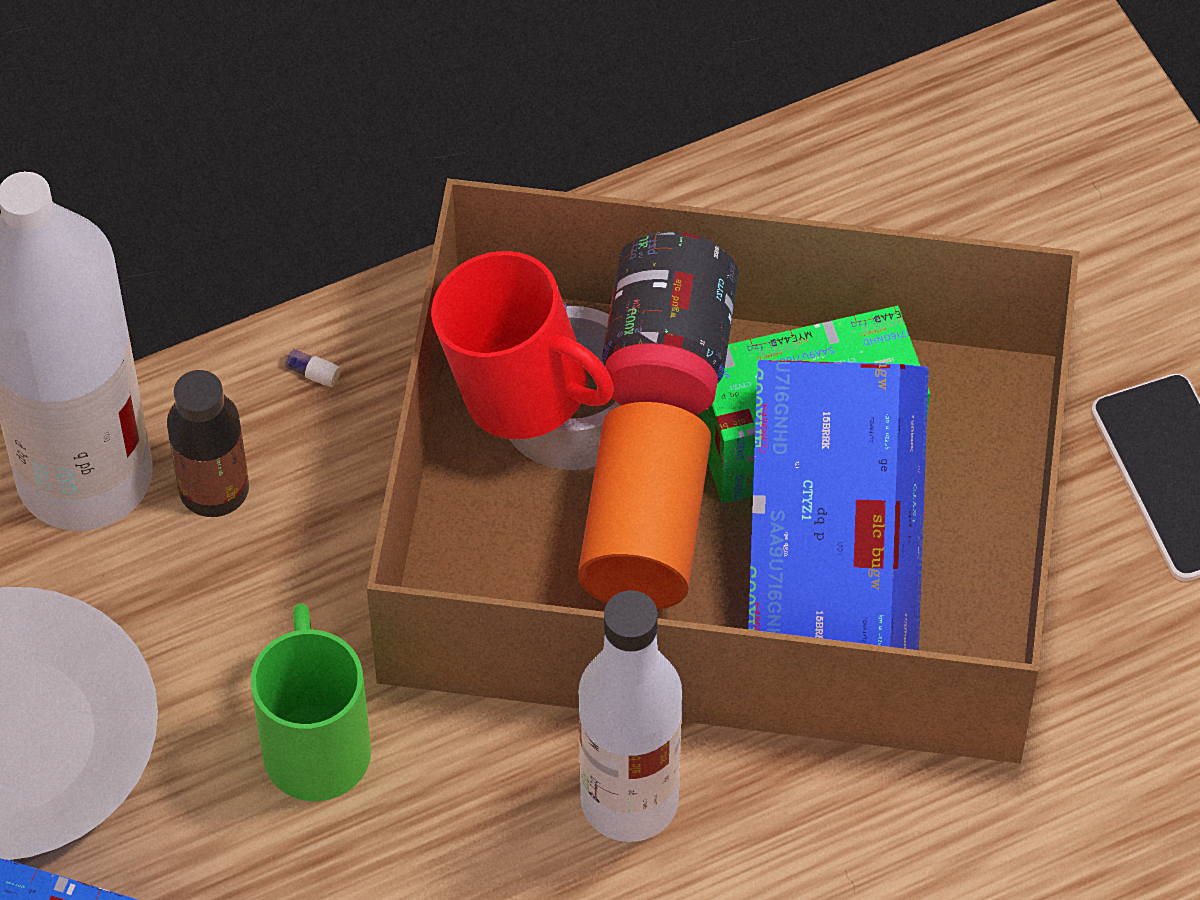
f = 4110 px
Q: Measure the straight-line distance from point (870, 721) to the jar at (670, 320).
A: 0.27 metres.
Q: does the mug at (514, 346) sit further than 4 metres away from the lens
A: Nope.
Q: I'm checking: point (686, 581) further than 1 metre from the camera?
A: Yep.
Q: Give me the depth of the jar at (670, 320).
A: 2.50 metres.
